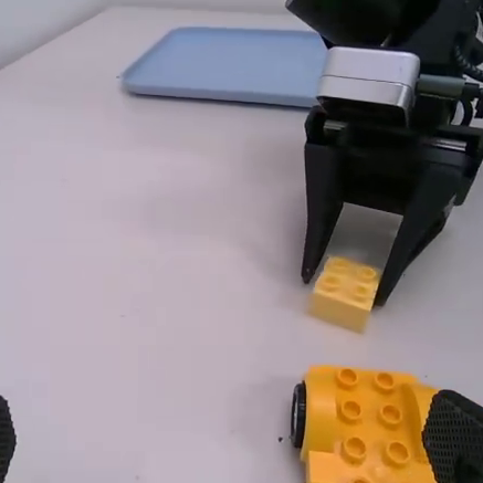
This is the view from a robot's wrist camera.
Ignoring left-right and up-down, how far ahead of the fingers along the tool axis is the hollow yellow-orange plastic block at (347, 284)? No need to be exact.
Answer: Approximately 14 cm
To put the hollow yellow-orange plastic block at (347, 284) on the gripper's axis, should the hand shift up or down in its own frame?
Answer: Down
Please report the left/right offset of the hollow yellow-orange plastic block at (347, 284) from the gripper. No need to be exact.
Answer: 7 cm to the right
